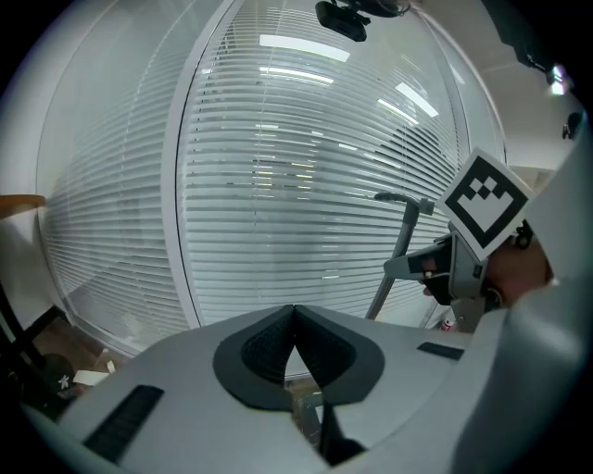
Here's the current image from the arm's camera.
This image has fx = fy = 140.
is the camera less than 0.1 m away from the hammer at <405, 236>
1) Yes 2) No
2
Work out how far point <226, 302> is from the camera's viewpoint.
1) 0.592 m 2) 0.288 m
2
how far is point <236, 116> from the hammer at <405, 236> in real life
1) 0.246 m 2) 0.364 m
2
